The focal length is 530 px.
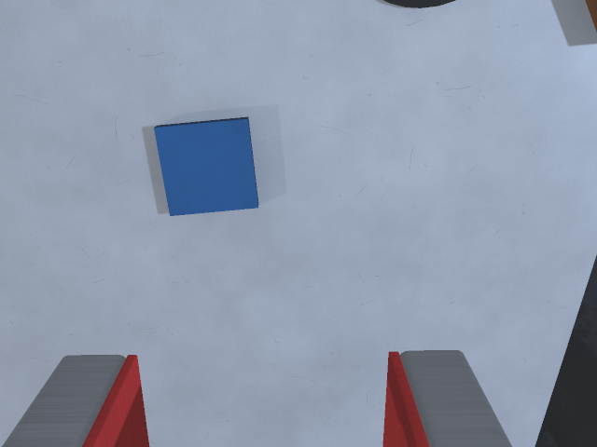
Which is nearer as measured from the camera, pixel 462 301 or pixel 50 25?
pixel 50 25

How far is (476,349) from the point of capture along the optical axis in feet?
1.154

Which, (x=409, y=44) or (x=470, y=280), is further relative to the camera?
(x=470, y=280)

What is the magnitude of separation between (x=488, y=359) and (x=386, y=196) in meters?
0.137

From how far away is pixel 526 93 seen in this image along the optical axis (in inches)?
11.63

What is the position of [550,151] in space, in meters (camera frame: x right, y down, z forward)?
(0.146, -0.042, 0.307)

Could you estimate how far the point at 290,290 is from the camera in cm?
33.2

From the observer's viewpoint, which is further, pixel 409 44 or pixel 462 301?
pixel 462 301

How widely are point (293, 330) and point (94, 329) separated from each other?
4.98 inches

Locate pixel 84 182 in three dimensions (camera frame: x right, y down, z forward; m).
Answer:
(-0.123, -0.024, 0.304)

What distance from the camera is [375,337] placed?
346 millimetres

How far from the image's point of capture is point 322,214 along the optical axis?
316mm

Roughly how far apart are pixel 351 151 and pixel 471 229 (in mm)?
90

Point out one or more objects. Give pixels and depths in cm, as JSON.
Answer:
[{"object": "tile", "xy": [207, 166], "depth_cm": 29.5}]

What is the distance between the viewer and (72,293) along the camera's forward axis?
328mm

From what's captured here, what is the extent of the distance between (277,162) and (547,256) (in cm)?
17.8

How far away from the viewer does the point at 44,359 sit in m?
0.344

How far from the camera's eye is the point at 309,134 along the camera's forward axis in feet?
0.982
